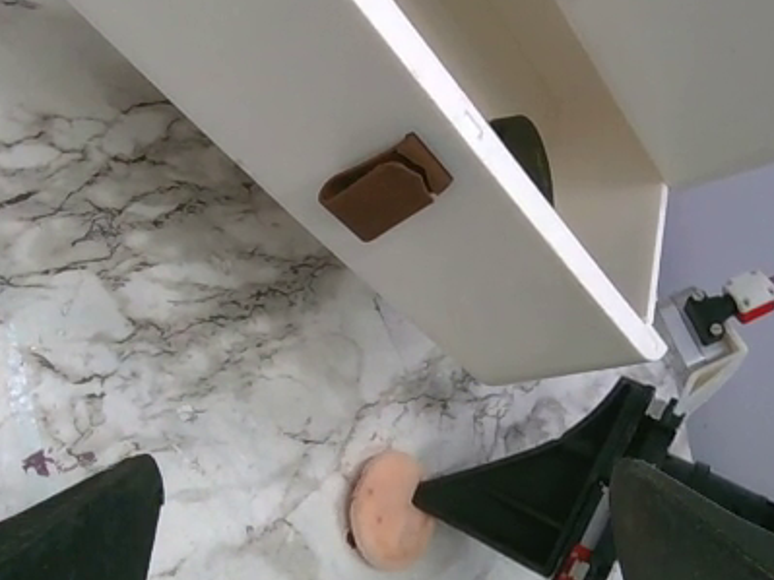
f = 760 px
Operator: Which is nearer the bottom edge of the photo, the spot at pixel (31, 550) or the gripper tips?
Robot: the spot at pixel (31, 550)
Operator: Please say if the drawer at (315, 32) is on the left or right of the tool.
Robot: left
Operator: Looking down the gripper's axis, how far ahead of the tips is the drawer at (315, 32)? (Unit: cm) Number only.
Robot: 11.5
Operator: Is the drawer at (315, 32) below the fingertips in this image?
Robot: no
